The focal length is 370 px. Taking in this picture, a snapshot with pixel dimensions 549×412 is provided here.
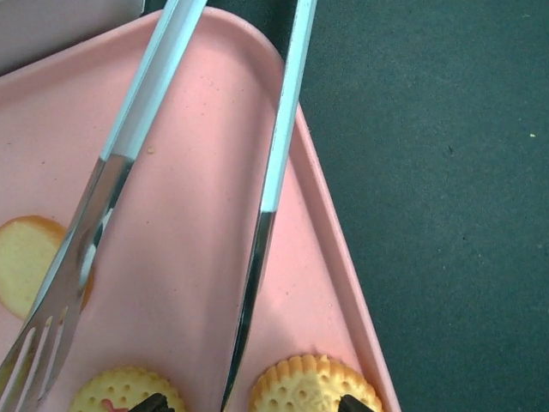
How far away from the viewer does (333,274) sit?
13.2 centimetres

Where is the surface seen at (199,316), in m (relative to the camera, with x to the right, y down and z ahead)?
(-0.028, 0.041, 0.137)

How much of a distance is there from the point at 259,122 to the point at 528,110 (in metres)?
0.090

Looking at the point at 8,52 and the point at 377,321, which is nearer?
the point at 8,52

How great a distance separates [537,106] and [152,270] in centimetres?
14.5

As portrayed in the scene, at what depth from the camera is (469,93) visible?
0.128 metres

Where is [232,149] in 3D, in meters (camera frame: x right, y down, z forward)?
(-0.015, -0.020, 0.130)

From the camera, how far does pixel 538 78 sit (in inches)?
5.02

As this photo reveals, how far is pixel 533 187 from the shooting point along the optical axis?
131 mm

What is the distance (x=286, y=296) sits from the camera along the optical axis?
13.5cm

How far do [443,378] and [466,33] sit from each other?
0.398 ft

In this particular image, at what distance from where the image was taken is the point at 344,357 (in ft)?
0.449

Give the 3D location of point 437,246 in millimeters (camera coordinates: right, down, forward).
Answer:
(57, 14, 134)

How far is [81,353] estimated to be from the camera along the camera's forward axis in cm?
14.0

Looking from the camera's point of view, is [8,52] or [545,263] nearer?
[8,52]

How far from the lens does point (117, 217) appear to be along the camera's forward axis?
0.134 metres

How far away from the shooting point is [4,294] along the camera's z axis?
13.2 cm

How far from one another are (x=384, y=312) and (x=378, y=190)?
1.73 inches

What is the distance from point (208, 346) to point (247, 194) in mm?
59

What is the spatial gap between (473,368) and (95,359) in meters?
0.142
